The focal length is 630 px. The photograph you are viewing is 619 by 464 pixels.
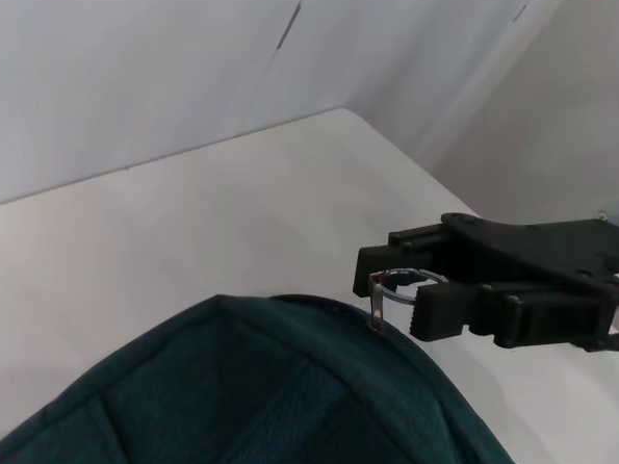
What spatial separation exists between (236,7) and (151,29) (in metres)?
0.081

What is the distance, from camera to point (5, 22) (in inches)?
12.78

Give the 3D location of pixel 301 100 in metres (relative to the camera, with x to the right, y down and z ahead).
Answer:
(-0.009, -0.143, 0.688)

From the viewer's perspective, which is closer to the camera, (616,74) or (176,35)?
(176,35)

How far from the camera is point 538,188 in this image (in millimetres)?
1611

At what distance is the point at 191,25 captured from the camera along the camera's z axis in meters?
0.445

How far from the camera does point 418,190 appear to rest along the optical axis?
2.458 ft

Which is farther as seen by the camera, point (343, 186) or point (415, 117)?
point (415, 117)

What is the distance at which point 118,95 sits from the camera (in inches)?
17.28

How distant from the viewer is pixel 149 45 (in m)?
0.425

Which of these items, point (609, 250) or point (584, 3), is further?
point (584, 3)

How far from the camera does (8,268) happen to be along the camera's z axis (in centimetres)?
40.0

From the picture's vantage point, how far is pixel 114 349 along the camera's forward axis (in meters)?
0.398

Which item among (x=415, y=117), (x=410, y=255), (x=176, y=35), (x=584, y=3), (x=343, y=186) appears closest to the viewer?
(x=410, y=255)

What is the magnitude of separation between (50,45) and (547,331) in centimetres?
30.1

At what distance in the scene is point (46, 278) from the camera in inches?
16.12

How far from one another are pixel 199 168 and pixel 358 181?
0.198 m

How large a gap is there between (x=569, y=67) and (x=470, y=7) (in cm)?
66.9

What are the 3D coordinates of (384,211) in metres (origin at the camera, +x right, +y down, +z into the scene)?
(0.080, -0.022, 0.679)

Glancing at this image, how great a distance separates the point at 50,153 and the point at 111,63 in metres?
0.075

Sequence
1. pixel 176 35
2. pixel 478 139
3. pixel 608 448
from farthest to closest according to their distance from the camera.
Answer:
pixel 478 139 > pixel 608 448 > pixel 176 35

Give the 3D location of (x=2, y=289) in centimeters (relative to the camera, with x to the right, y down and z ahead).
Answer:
(-18.6, 3.5, 38.8)

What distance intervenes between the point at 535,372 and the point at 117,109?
0.441 m
